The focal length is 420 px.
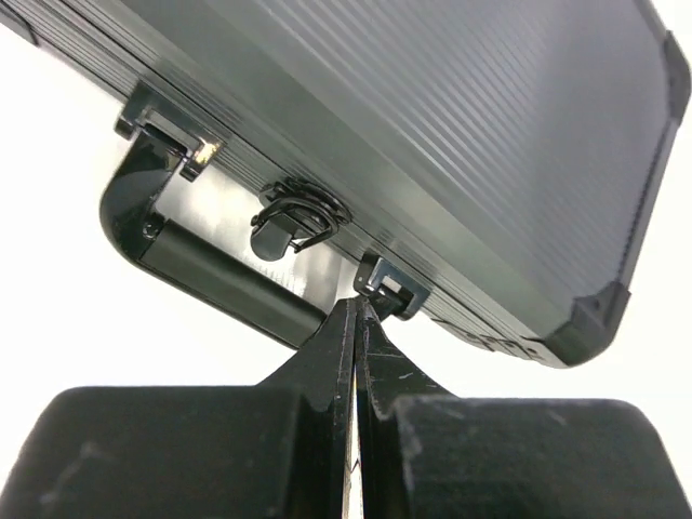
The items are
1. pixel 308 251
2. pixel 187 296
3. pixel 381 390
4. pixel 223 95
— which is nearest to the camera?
pixel 381 390

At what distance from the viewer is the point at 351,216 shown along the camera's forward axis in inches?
6.82

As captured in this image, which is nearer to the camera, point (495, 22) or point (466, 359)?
point (495, 22)

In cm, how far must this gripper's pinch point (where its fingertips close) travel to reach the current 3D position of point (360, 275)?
5.9

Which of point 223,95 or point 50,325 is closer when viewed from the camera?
point 223,95

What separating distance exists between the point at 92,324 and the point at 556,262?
0.686 feet

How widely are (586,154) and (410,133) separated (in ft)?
0.354

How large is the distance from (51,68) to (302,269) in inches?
5.62

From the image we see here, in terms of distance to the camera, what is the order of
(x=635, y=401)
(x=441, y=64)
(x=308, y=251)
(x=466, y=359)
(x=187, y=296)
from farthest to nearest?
(x=635, y=401), (x=466, y=359), (x=308, y=251), (x=187, y=296), (x=441, y=64)

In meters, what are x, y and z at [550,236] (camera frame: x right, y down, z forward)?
(0.090, -0.011, 0.190)

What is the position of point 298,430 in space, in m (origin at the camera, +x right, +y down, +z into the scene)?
(-0.005, 0.015, 0.038)

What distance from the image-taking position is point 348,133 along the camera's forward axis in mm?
139

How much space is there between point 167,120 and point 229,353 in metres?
0.114

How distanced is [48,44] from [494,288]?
205 millimetres

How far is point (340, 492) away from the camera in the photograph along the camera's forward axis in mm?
69

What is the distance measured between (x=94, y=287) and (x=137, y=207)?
44mm

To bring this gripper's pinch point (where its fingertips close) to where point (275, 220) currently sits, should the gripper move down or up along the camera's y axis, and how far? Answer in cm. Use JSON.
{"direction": "up", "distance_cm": 3.7}

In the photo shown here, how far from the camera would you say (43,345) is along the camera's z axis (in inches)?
6.88

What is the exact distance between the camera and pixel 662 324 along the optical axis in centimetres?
42.9

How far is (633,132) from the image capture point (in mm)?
226

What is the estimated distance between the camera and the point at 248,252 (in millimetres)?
215

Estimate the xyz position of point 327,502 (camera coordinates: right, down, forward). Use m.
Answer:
(-0.004, 0.038, 0.066)

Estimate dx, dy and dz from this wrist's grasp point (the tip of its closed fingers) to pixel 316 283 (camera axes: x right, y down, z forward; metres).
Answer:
(-0.021, -0.006, 0.088)

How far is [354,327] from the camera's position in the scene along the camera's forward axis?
0.117 metres

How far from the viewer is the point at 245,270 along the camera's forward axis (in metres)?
0.198

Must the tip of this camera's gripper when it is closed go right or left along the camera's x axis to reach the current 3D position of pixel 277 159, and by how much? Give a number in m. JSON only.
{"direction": "left", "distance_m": 0.028}
